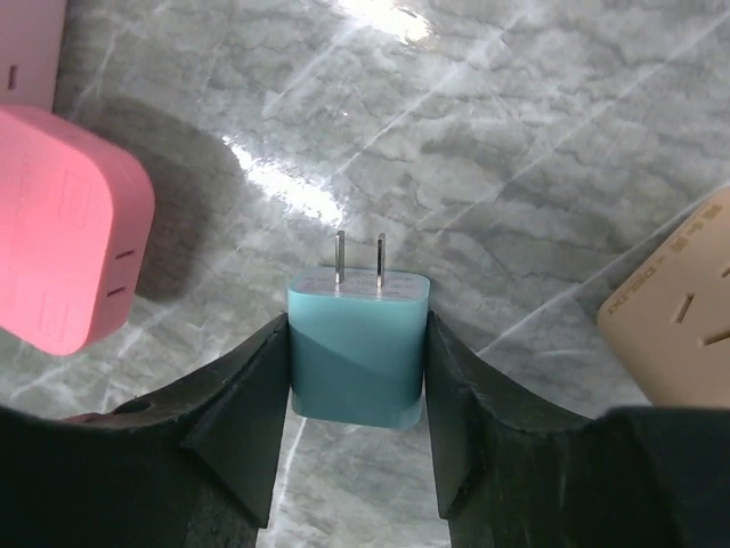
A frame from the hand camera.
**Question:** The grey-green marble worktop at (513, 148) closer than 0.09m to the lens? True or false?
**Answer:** False

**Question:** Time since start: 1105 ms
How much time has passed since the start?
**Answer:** 1105 ms have passed since the start.

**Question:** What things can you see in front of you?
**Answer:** A teal two-prong plug, pink and tan slotted blocks, part of another pinkish slotted object, black gripper fingers and a marbled surface.

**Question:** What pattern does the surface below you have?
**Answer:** It has a grey marble pattern with pale streaks and darker veins.

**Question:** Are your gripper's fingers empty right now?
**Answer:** No, they aren't.

